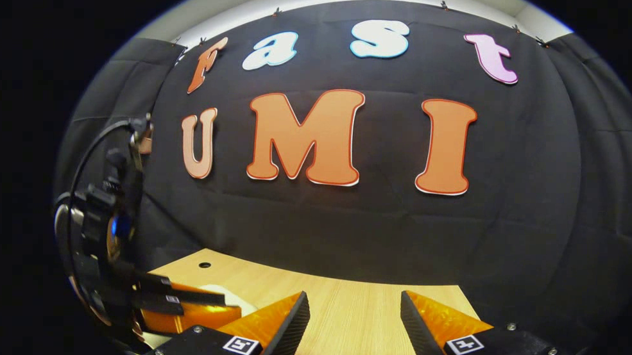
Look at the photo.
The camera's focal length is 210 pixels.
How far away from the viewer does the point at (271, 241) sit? 65.6 cm.
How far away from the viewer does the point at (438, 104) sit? 46.0 cm.
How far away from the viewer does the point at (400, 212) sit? 51.2 cm.
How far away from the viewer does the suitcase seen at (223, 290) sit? 50.6 cm.
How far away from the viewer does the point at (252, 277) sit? 60.4 cm.
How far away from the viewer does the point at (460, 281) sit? 46.2 cm.
